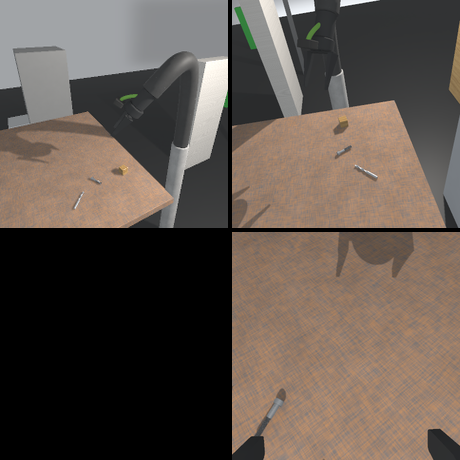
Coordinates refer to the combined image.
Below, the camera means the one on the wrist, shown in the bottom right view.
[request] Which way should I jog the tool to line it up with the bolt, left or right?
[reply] Left.
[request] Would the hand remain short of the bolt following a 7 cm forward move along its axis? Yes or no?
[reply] Yes.
